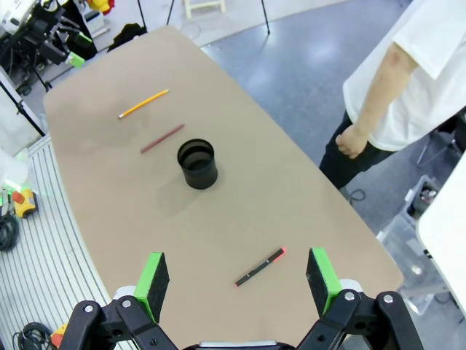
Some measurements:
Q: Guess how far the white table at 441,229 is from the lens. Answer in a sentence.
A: The estimated depth of the white table at 441,229 from the camera is 568 millimeters.
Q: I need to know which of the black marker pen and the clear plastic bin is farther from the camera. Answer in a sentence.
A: Between the black marker pen and the clear plastic bin, the one lying at greater depth is the clear plastic bin.
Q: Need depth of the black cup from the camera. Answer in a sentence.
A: In this image, the depth of the black cup is roughly 614 millimeters.
